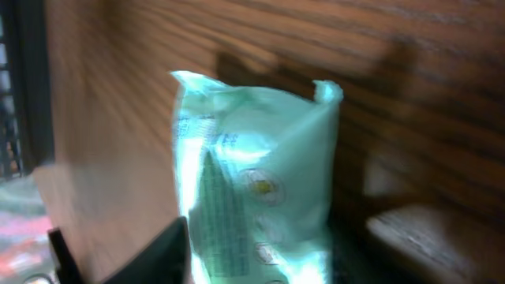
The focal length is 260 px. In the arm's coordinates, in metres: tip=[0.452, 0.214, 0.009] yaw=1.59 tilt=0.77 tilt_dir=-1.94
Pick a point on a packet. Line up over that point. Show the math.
Packet: at (260, 196)
Spot straight below the gripper: (249, 234)
Offset right in the picture ≈ 0.011 m
Offset up in the picture ≈ 0.021 m
Picture right, in the arm's axes = (cos(yaw), sin(yaw)) = (cos(1.59), sin(1.59)) = (-0.019, 1.000)
Picture up, in the arm's axes = (-sin(yaw), cos(yaw)) = (-1.000, -0.019)
Move = offset right · picture right + offset up · picture up = 0.011 · (-0.019, 1.000) + 0.021 · (-1.000, -0.019) = (-0.021, 0.011) m
New position = tip + move = (0.452, 0.214) + (-0.021, 0.011) = (0.431, 0.225) m
Distance to move = √((-0.021)² + 0.011²) = 0.024 m
Already lined up (within 0.02 m)? 0.024 ≥ 0.02, so no
